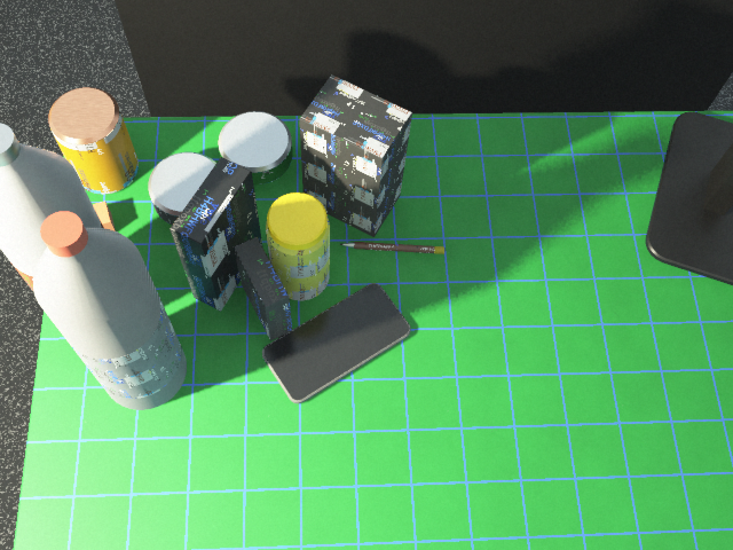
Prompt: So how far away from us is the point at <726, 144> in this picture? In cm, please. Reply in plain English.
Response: Relative to the camera, the point at <726, 144> sits at a depth of 104.0 centimeters.

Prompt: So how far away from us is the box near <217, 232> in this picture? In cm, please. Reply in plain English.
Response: Relative to the camera, the box near <217, 232> sits at a depth of 80.9 centimeters.

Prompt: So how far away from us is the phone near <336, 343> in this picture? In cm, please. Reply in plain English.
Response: Relative to the camera, the phone near <336, 343> sits at a depth of 91.0 centimeters.

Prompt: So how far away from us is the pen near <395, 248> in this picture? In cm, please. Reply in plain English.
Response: Relative to the camera, the pen near <395, 248> sits at a depth of 96.3 centimeters.

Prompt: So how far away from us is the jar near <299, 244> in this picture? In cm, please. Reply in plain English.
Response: Relative to the camera, the jar near <299, 244> sits at a depth of 81.8 centimeters.

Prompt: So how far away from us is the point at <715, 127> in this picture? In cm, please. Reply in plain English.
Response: Relative to the camera, the point at <715, 127> sits at a depth of 105.0 centimeters.

